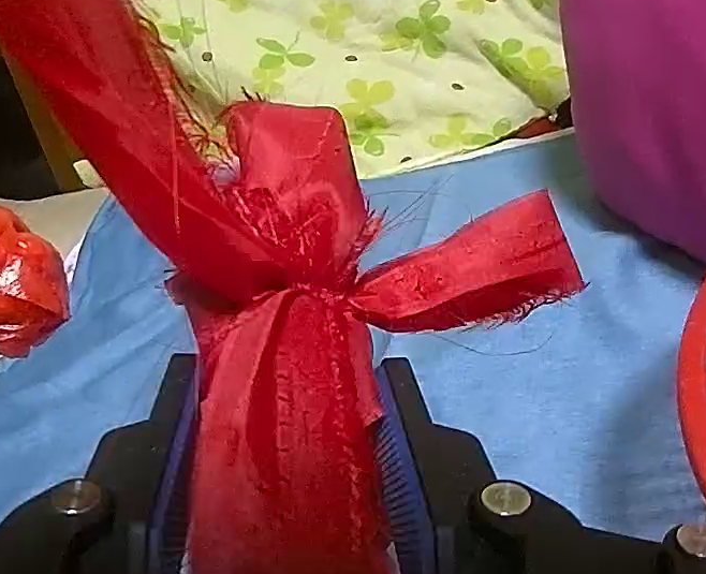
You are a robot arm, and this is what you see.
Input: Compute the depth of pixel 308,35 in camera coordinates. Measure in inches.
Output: 41.6 in
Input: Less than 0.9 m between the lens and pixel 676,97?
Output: yes
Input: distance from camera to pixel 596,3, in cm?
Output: 45.2 cm
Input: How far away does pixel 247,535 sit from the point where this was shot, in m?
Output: 0.097 m
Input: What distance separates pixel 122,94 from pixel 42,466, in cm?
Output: 53.8 cm
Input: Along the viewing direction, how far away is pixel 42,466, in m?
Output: 0.530 m
